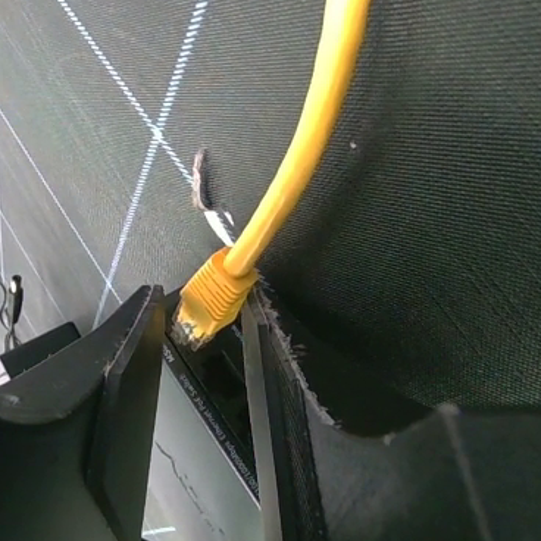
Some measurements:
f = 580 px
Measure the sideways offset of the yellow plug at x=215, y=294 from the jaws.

right 0.003 m

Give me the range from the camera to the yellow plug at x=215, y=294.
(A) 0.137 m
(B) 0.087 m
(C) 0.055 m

(A) 0.137 m

